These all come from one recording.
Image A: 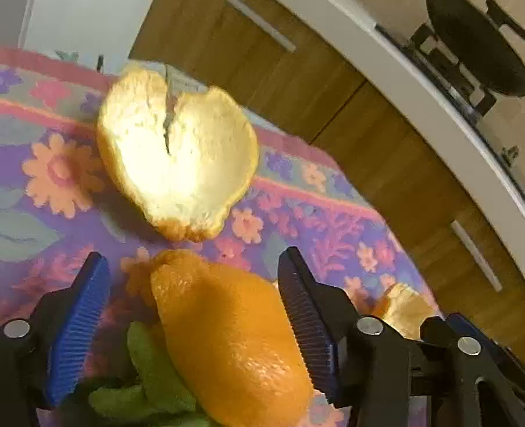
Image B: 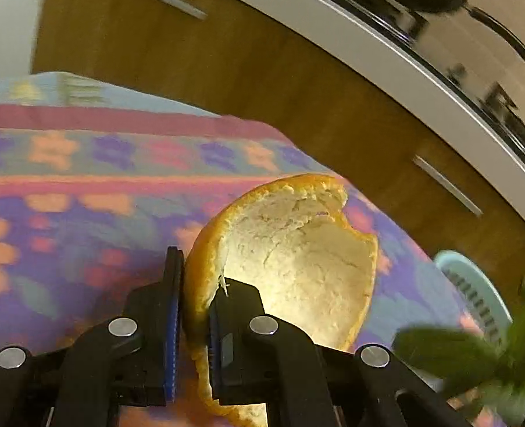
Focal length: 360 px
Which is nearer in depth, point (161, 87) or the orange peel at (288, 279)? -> The orange peel at (288, 279).
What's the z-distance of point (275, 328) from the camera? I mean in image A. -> 14.8 centimetres.
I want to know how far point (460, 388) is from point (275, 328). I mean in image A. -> 9.4 centimetres.
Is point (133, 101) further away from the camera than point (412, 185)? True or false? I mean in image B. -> False.
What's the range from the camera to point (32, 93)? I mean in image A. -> 19.5 centimetres.
